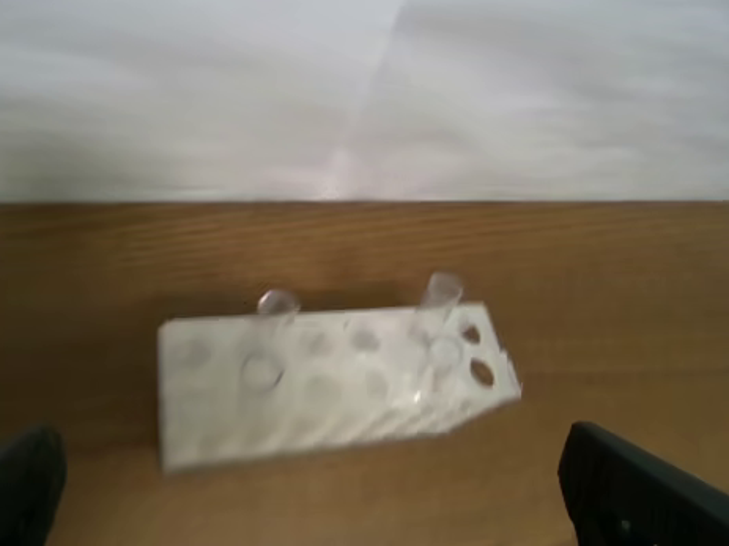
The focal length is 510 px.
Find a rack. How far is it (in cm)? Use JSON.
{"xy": [320, 392], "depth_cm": 25.1}
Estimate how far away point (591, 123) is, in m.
0.393
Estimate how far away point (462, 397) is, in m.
0.266
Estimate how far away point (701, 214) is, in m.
0.525
